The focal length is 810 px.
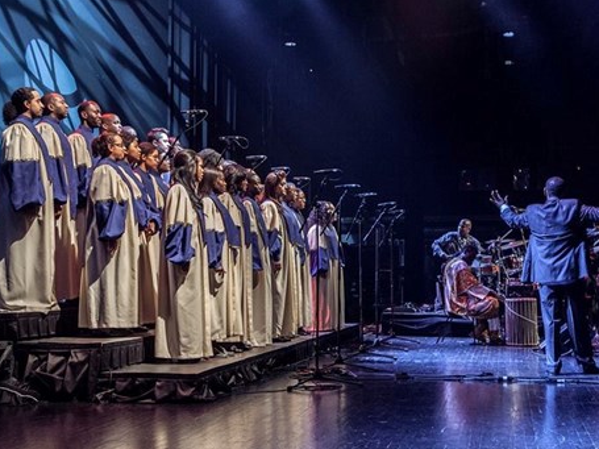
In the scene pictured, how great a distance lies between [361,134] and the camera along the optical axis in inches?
787

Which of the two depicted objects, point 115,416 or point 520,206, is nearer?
point 115,416

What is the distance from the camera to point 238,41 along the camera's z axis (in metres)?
14.8

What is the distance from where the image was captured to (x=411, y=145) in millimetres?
20199

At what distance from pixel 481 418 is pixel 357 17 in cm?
1269

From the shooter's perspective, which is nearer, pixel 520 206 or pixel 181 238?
pixel 181 238

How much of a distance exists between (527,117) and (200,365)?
14715mm

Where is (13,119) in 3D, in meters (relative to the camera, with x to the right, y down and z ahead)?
(-2.50, -0.92, 7.21)

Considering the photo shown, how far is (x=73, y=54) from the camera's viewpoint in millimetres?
11230

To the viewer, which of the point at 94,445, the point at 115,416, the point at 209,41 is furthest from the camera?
the point at 209,41

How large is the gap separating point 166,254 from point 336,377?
213cm

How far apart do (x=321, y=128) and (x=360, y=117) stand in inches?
49.8

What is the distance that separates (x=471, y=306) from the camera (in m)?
12.4

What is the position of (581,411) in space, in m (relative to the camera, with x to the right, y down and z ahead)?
(2.08, 1.38, 5.90)

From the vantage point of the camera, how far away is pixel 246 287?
27.8ft

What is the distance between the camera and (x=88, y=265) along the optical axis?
23.9 ft

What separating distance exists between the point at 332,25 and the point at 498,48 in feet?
12.9

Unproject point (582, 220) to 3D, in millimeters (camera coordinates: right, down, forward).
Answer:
(2815, -39, 7929)

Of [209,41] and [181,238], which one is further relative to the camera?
[209,41]

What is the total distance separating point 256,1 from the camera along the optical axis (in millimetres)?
14911

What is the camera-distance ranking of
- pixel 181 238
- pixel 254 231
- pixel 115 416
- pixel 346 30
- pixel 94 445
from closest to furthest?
pixel 94 445
pixel 115 416
pixel 181 238
pixel 254 231
pixel 346 30

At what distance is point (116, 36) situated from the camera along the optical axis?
12.2 m

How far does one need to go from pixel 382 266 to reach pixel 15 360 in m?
10.9
